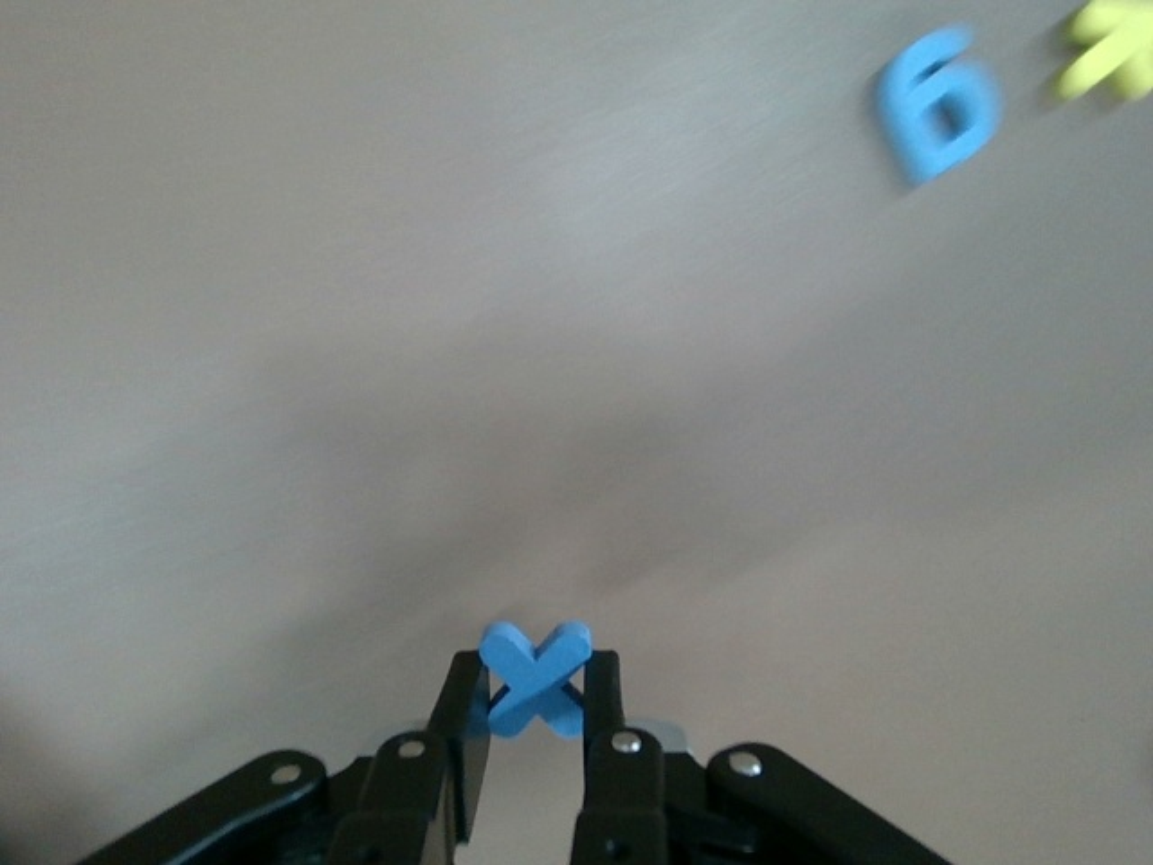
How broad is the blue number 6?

3cm.

